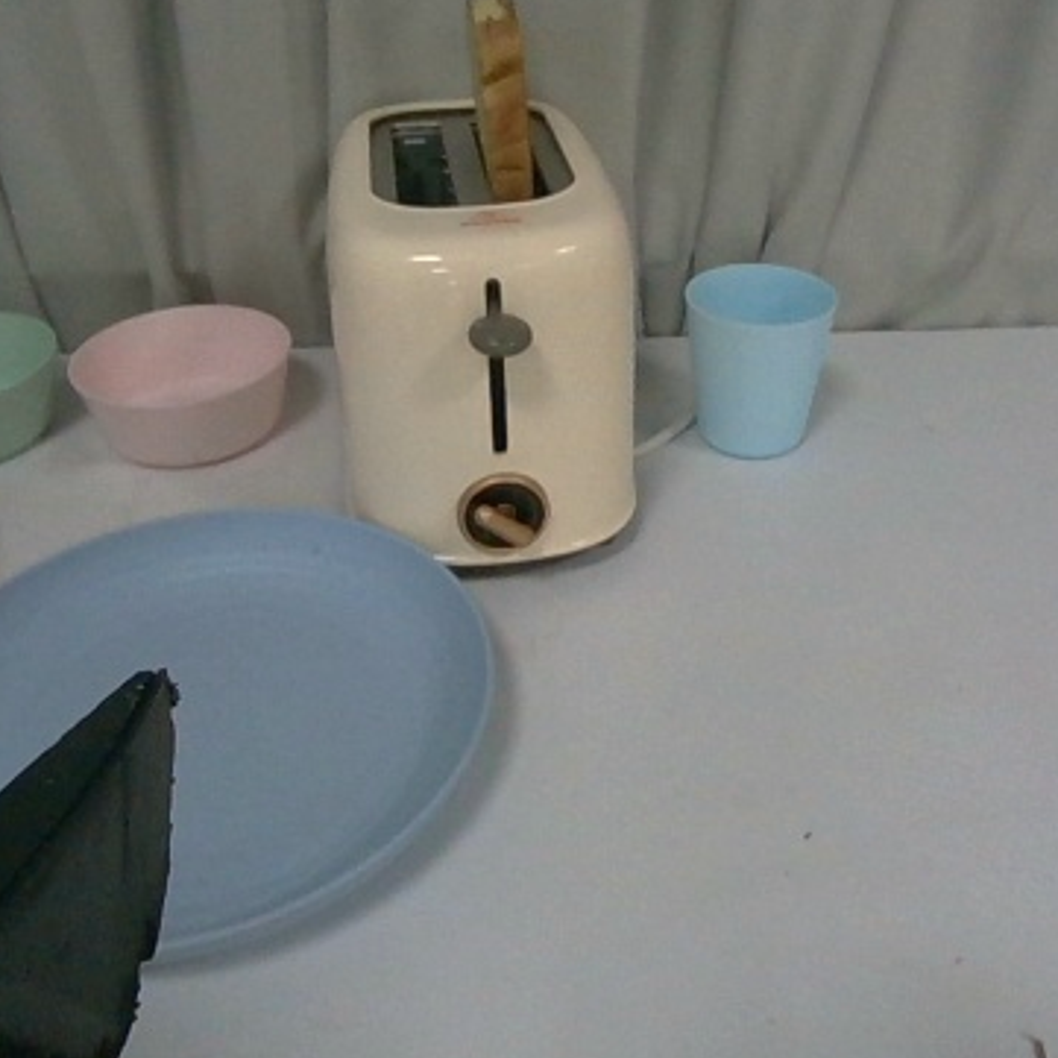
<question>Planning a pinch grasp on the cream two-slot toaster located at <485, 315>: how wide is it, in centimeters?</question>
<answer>12.5 centimeters.</answer>
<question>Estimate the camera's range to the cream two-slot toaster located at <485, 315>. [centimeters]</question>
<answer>46.2 centimeters.</answer>
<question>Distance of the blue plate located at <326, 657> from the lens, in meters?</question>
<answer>0.479 meters.</answer>
